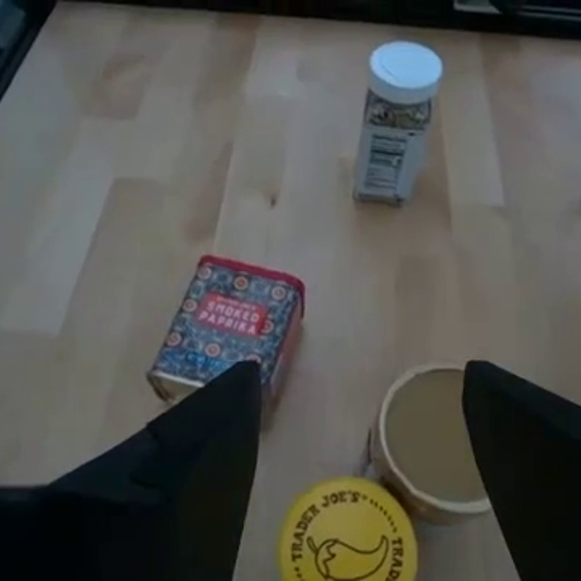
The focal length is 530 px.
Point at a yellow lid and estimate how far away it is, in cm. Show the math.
Pixel: (349, 538)
Edges: (283, 529), (412, 529)
Size in pixels = 412 − 283 = 129 px
True size ≈ 4.4 cm
Depth = focal length × true size ÷ size in pixels = 530 × 4.4 ÷ 129 = 18.1 cm
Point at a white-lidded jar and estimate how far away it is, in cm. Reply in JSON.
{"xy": [407, 66], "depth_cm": 31.6}
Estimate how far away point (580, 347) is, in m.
0.341
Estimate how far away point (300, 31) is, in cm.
51.1
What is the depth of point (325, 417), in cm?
31.0
